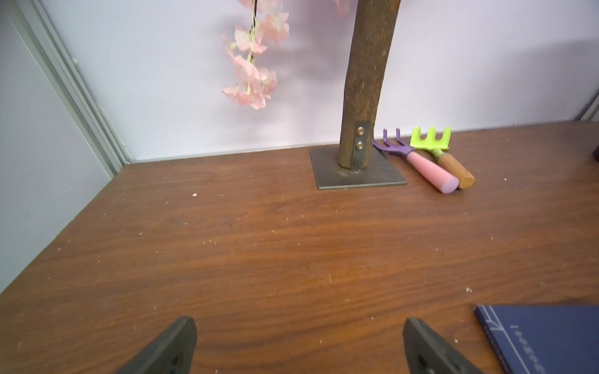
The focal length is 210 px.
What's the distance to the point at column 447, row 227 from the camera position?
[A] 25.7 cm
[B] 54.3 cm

[A] 25.7 cm

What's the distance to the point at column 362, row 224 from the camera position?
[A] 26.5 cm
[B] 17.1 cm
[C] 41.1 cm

[A] 26.5 cm

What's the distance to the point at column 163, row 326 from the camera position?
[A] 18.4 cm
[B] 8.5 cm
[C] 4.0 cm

[A] 18.4 cm

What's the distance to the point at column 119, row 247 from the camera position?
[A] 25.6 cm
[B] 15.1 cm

[A] 25.6 cm

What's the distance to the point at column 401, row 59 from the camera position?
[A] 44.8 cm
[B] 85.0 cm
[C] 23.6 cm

[A] 44.8 cm

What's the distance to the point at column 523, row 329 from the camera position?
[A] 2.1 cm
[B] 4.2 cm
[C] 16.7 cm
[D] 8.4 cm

[C] 16.7 cm

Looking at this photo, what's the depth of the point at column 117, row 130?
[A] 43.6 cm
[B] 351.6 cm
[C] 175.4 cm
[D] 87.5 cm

[A] 43.6 cm

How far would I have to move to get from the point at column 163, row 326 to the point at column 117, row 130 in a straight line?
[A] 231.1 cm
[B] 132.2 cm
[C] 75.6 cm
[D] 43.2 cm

[D] 43.2 cm

